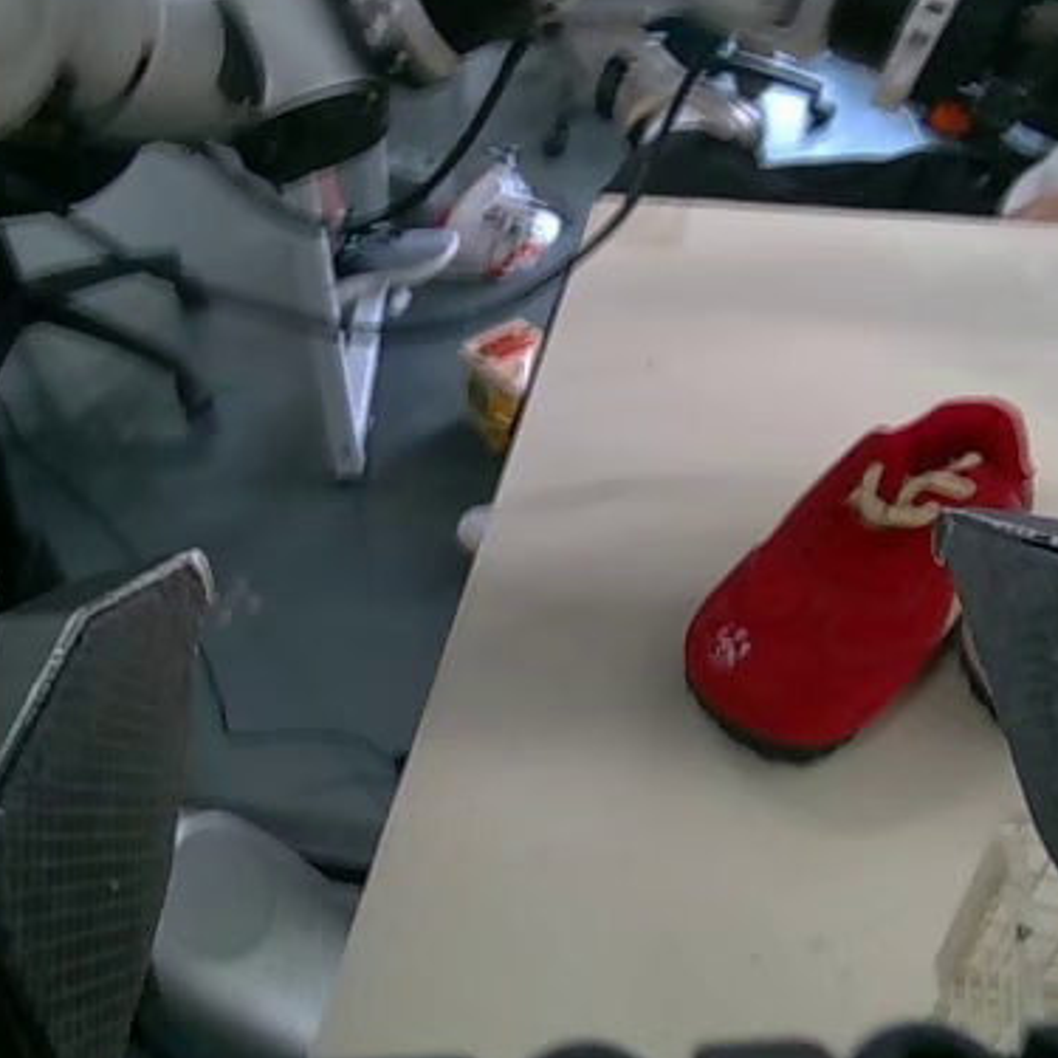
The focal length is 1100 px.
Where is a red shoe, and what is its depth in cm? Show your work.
Pixel: (819, 630)
Endpoints: (725, 726), (1021, 420)
Apparent size = √((1021 - 725)² + (726 - 420)²) = 426 px
Real size ≈ 15.0 cm
Distance from the camera = focal length · real size / apparent size = 1100 · 15.0 / 426 = 38.7 cm
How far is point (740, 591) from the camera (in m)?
0.381
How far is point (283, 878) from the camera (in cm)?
53.9
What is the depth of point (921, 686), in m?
0.410
